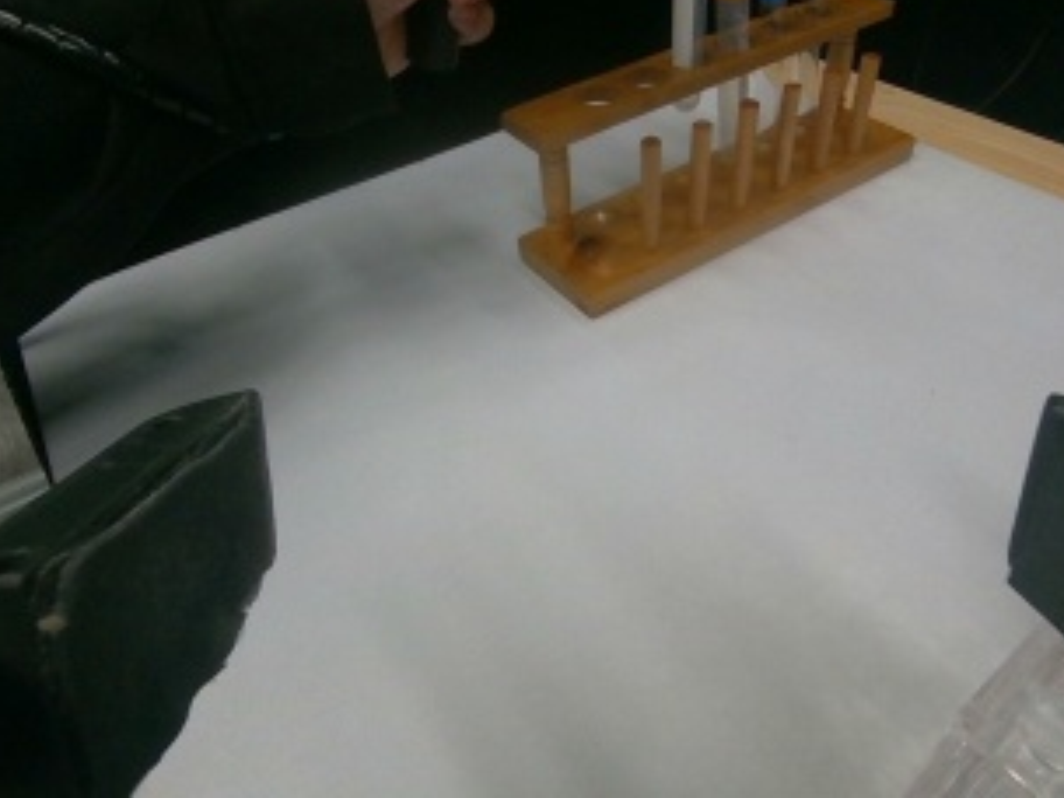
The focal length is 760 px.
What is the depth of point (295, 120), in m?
0.304
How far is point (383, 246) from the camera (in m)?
0.436
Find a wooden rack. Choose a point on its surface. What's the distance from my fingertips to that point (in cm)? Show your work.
Where the fingertips would meet: at (622, 421), depth ≈ 11.2 cm
Wooden rack: at (607, 250), depth ≈ 38.9 cm
Ahead = object depth − fingertip depth = 38.9 − 11.2 = 27.7 cm
Right of the fingertips ≈ 1.4 cm
Down from the fingertips ≈ -7.1 cm
Distance = √(ahead² + right² + down²) = √(27.7² + 1.4² + (-7.1)²) = 28.6 cm
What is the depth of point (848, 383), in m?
0.327
